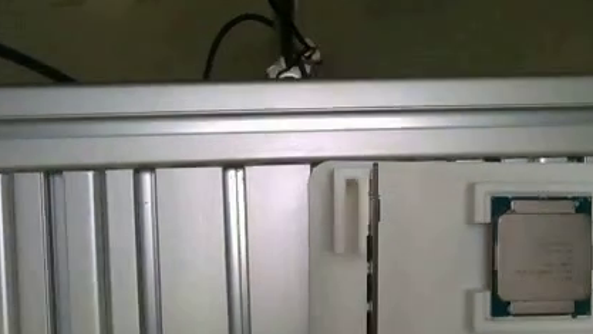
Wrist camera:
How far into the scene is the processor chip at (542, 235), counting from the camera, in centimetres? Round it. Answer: Somewhere near 24 cm.
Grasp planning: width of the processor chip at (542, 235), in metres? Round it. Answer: 0.04 m wide.
